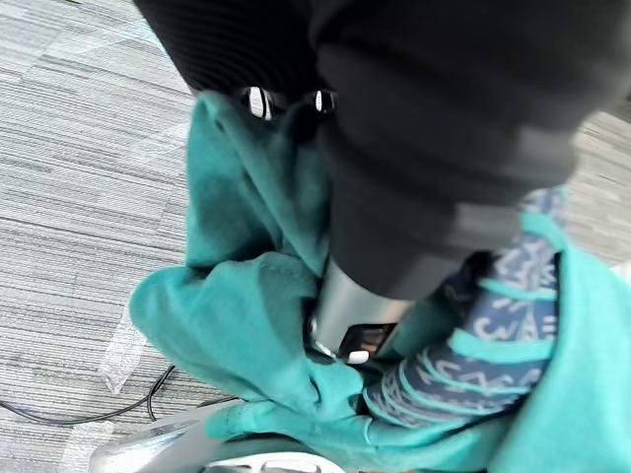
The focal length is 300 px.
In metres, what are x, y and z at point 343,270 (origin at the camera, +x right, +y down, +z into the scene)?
(0.005, 0.006, 0.077)

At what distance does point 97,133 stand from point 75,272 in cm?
36.1

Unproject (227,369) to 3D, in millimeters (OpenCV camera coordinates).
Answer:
(-32, 40, 98)

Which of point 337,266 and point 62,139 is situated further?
point 62,139

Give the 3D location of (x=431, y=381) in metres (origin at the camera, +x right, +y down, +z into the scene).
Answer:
(0.032, 0.041, 0.089)

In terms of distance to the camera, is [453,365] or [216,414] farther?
[216,414]

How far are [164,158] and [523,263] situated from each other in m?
0.854

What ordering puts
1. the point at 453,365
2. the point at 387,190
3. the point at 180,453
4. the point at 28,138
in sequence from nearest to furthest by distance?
1. the point at 387,190
2. the point at 453,365
3. the point at 180,453
4. the point at 28,138

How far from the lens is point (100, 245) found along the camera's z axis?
64.2cm

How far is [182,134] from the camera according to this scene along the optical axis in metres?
0.802

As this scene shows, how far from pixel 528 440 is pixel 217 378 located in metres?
0.104

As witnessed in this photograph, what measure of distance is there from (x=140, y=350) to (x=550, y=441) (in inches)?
26.46

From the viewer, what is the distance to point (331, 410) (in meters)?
0.105

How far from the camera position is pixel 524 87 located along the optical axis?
0.154ft

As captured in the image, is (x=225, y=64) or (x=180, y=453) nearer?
(x=225, y=64)

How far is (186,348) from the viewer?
9.8cm

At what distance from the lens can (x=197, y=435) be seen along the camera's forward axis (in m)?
0.155

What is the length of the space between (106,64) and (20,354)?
0.760 meters

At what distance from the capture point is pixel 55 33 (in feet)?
2.712

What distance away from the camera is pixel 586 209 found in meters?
1.138

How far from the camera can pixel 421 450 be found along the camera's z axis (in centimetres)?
10.6

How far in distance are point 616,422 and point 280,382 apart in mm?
103

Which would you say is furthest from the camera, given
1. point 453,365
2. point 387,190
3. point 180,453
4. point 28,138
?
point 28,138
